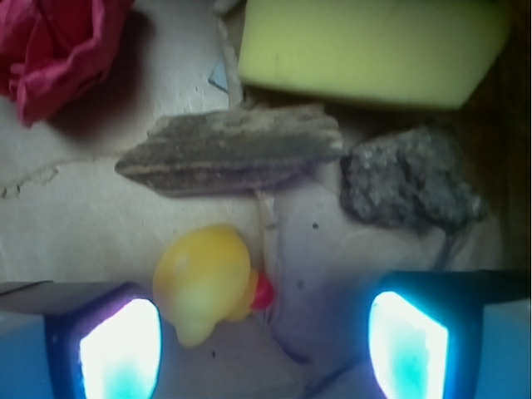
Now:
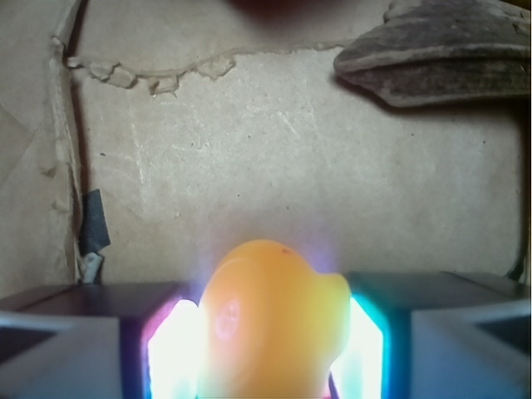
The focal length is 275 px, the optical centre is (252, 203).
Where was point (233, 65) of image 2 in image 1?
[56, 173]
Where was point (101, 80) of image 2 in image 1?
out of view
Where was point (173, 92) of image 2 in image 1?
[17, 196]
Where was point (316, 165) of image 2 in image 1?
[119, 238]
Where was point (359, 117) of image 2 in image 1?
[144, 202]
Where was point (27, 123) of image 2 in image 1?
out of view
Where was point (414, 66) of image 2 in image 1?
[159, 175]
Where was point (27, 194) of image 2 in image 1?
out of view
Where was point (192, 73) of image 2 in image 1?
[28, 181]
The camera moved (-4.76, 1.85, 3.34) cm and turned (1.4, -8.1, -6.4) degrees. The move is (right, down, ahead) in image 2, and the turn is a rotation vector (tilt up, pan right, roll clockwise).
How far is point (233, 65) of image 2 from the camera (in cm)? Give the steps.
In image 1: (56, 173)
Lens distortion: too large to triangulate
Estimated depth ≈ 6.5 cm
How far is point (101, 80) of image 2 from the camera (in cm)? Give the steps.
In image 1: out of view, so can't triangulate
Estimated depth ≈ 6.7 cm
